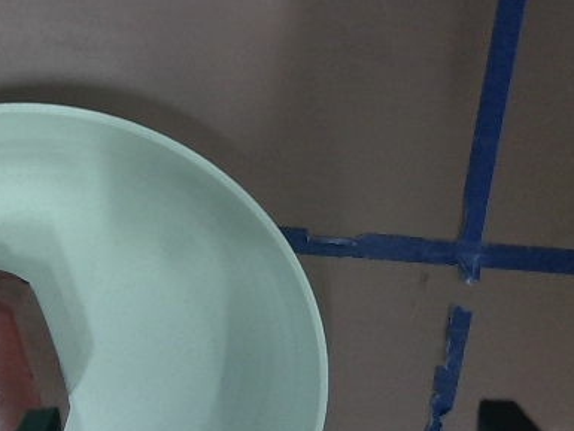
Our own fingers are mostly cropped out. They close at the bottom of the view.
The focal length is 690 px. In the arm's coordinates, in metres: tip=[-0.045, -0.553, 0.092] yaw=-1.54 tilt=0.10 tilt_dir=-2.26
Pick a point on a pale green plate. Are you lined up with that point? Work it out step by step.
Pale green plate: pixel (175, 297)
Going straight down, the gripper lands at: (228, 292)
Gap right in the image ≈ -0.020 m
Gap up in the image ≈ -0.002 m
Image right, in the arm's axes = (cos(yaw), sin(yaw)) = (cos(-1.54), sin(-1.54)) = (0.031, -1.000)
Image up, in the arm's axes = (-sin(yaw), cos(yaw)) = (1.000, 0.031)
Move = gap right × image right + gap up × image up = -0.020 × (0.031, -1.000) + (-0.002) × (1.000, 0.031) = (-0.003, 0.020) m
Goal = tip + move = (-0.045, -0.553) + (-0.003, 0.020) = (-0.048, -0.533) m
Length of the move = √((-0.003)² + 0.020²) = 0.02022 m
Lined up (within 0.02 m)? 0.02022 ≥ 0.02, so no
